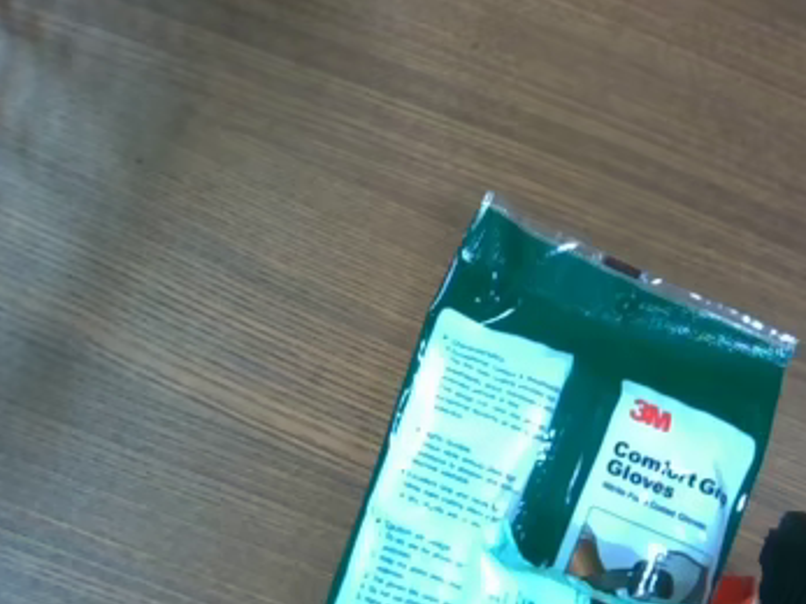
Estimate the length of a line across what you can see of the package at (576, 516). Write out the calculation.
Real size ≈ 12.7 cm
Edges: (383, 448), (718, 566)
Apparent size = √((718 - 383)² + (566 - 448)²) = 355 px
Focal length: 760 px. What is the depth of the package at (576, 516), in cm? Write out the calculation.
Depth = focal length × real size / apparent size = 760 × 12.7 / 355 = 27.2 cm
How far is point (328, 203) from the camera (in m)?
0.291
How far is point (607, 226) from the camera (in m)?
0.299
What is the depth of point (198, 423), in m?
0.272
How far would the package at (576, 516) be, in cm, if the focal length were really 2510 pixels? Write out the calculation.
Depth = focal length × real size / apparent size = 2510 × 12.7 / 355 = 89.8 cm
